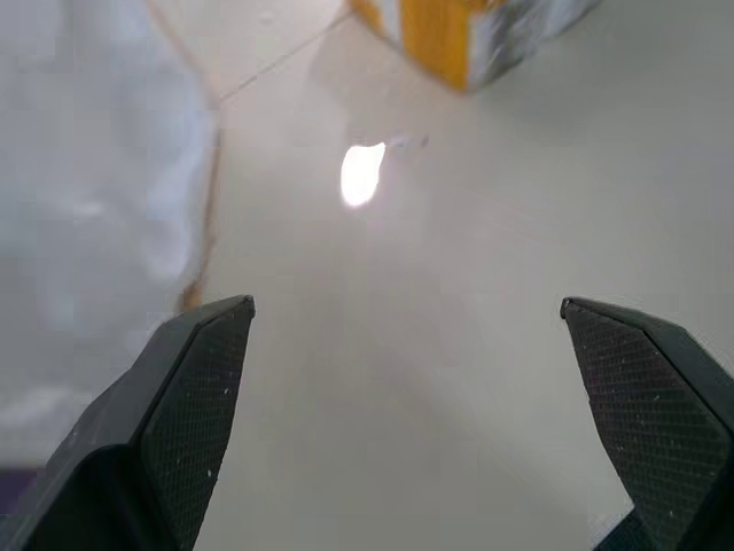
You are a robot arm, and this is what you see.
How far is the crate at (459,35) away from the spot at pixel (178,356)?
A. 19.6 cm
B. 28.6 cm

B

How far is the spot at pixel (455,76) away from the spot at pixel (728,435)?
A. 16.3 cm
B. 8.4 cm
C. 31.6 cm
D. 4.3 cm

C

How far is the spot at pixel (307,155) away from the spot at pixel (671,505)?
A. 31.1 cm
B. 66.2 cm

A

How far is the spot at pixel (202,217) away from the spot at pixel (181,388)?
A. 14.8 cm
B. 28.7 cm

B

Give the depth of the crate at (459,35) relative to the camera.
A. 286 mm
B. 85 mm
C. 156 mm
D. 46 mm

A

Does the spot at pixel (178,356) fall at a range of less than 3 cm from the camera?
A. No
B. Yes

A

